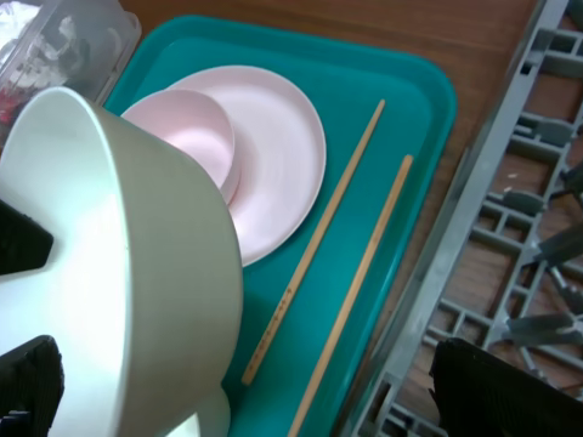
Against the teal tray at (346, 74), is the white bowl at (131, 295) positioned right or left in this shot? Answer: left
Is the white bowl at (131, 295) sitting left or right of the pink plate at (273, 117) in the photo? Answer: left
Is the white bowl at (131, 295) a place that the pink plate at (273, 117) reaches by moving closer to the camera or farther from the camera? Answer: closer
